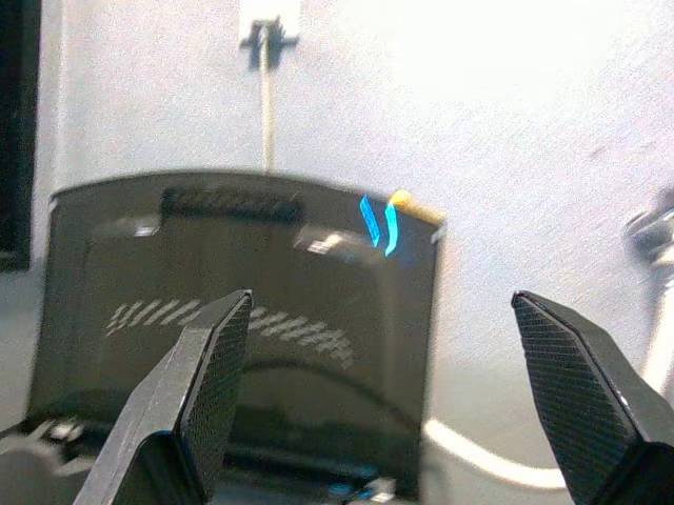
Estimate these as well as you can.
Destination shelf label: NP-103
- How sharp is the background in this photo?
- Blurry and out of focus
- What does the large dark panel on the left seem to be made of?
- It seems to be made of shiny plastic or glass.
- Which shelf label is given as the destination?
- The destination shelf label is NP-103.
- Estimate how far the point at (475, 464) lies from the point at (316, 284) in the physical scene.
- 21.2 cm
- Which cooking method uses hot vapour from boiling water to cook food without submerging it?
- Steaming
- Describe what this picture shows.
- Two dark gripper fingers reach in from the bottom in front of a blurry dark, glossy panel, a pale surface and some light-coloured cords or tubes.
